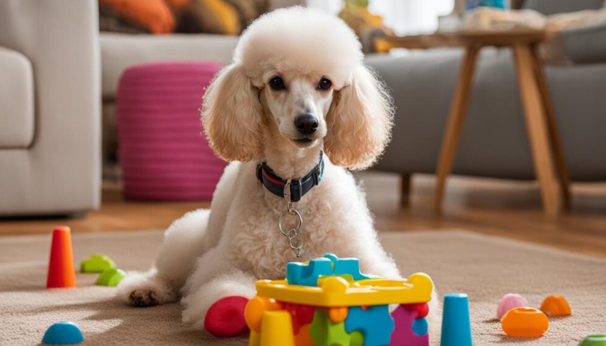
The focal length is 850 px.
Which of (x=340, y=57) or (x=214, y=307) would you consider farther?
(x=340, y=57)

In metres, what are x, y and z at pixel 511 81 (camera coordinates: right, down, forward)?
(0.96, -0.42, 3.92)

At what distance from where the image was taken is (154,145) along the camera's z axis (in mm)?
4449

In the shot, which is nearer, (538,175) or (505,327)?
(505,327)

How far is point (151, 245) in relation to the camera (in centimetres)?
292

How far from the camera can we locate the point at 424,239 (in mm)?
3066

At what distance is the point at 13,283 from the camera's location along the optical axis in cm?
219

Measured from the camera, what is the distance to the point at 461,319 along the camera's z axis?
1342mm

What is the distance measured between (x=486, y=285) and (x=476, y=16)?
1749 mm

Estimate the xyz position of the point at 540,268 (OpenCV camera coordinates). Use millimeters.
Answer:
(673, 271, 2409)

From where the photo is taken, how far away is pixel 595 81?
3598 mm

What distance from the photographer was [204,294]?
1650 mm

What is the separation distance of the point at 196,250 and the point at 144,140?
2459mm

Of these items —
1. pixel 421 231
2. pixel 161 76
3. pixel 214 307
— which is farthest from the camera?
pixel 161 76

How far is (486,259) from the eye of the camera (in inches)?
102

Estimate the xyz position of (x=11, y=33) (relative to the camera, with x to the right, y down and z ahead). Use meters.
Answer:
(-1.22, -0.58, 3.57)

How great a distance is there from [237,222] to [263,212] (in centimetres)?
6

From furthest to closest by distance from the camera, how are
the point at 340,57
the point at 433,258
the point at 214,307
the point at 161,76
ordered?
the point at 161,76, the point at 433,258, the point at 340,57, the point at 214,307

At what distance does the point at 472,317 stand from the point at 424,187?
3846 millimetres

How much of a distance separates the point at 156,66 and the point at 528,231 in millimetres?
2210

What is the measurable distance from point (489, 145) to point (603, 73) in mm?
673

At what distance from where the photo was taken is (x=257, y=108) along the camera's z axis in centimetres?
188

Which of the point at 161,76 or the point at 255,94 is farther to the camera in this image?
the point at 161,76
